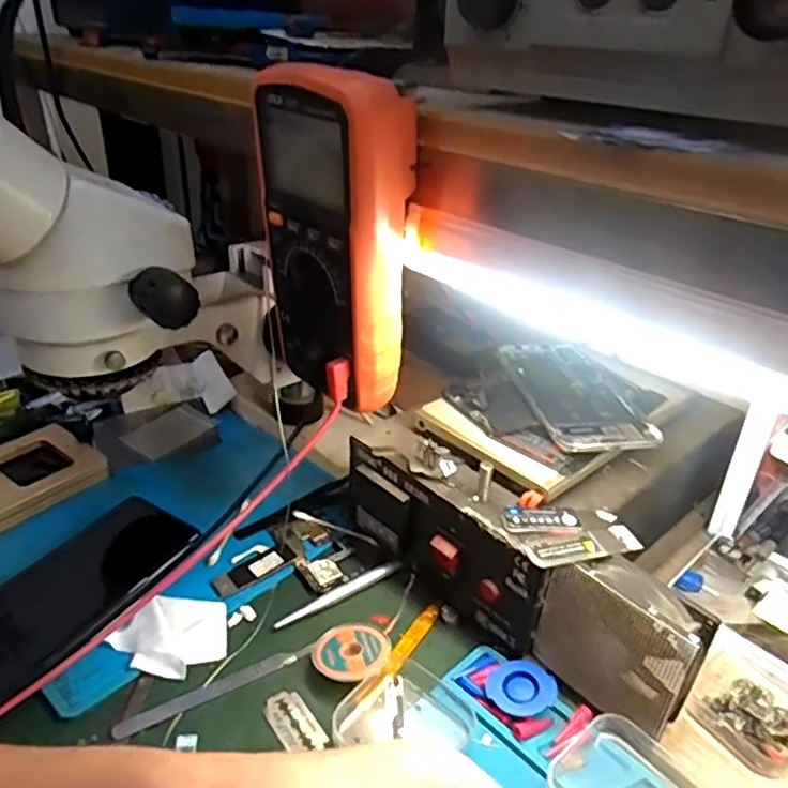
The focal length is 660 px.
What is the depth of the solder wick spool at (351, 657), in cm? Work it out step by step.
Edges: (310, 653), (389, 653)
True size across the line of sight ≈ 4.7 cm
Size in the image = 389 - 310 = 79 px
Distance = focal length × true size / size in the image = 660 × 4.7 / 79 = 39.3 cm
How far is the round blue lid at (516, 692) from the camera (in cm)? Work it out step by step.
Edges: (484, 688), (558, 688)
True size across the line of sight ≈ 4.1 cm
Size in the image = 558 - 484 = 74 px
Distance = focal length × true size / size in the image = 660 × 4.1 / 74 = 36.6 cm
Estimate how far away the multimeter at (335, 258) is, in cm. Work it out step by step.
Edges: (350, 69), (350, 408)
True size across the line of sight ≈ 18.7 cm
Size in the image = 408 - 69 = 339 px
Distance = focal length × true size / size in the image = 660 × 18.7 / 339 = 36.4 cm
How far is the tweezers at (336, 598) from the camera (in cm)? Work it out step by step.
Edges: (273, 629), (400, 562)
True size across the line of sight ≈ 9.5 cm
Size in the image = √((400 - 273)² + (629 - 562)²) = 144 px
Distance = focal length × true size / size in the image = 660 × 9.5 / 144 = 43.5 cm
